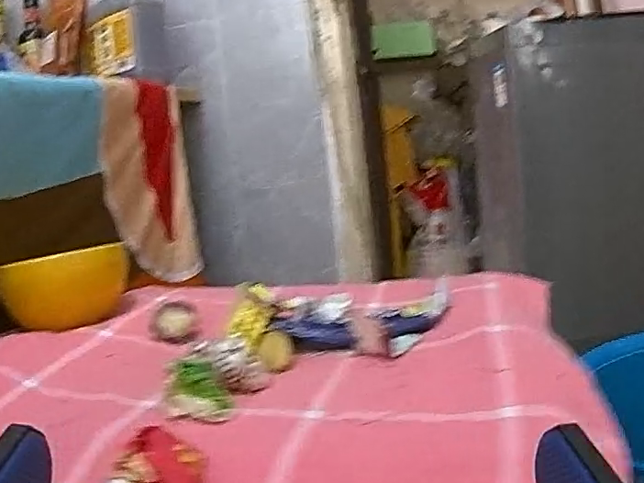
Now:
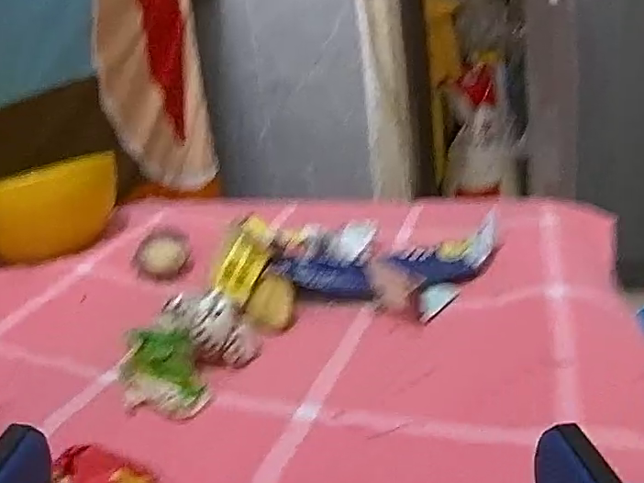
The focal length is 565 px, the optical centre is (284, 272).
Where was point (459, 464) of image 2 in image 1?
[430, 434]
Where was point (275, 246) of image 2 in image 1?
[275, 307]
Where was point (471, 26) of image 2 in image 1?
[425, 134]
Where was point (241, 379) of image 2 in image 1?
[258, 399]
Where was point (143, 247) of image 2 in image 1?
[158, 315]
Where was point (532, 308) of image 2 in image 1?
[478, 340]
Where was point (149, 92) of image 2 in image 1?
[144, 193]
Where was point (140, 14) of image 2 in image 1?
[139, 122]
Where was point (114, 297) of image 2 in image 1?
[137, 353]
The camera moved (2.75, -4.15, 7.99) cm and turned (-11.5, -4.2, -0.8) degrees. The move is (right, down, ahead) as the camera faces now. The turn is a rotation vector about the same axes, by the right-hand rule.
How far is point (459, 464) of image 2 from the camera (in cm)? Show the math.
In image 1: (430, 434)
Lens distortion: too large to triangulate
Depth: about 18.6 cm
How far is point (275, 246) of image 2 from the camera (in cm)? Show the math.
In image 1: (275, 307)
Lens distortion: small
Corrected for the turn = (275, 307) rotated by (11.5, 4.2, 0.8) degrees = (317, 193)
Disparity in y = 193 - 246 = -53 px
Pixels from centre = 193 - 272 = -79 px
Depth = (focal length * move down - pixels from centre * move ahead) / disparity = (565 * (-4.15) - (-79) * 7.99) / (-53) = (-2344.75 - (-631.21)) / (-53) = -1713.54 / (-53) = 32.3 cm
